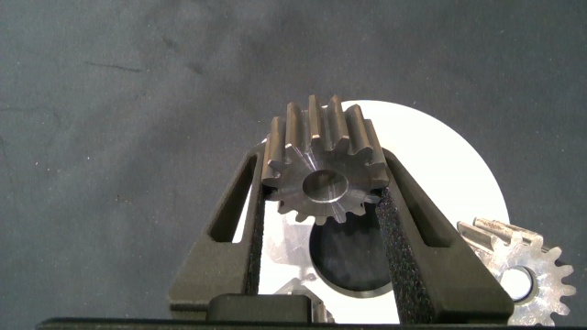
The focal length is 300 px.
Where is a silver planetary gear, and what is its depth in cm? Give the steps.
Position in the image: (325, 165)
Opposite edges: (262, 183), (377, 140)
Size in the image = sqrt((377 - 262)**2 + (183 - 140)**2) = 123 px
Actual size ~ 4.1 cm
Depth = focal length * actual size / size in the image = 300 * 4.1 / 123 = 10.0 cm
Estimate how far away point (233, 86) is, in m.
0.149
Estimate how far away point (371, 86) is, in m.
0.147
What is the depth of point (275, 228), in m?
0.143
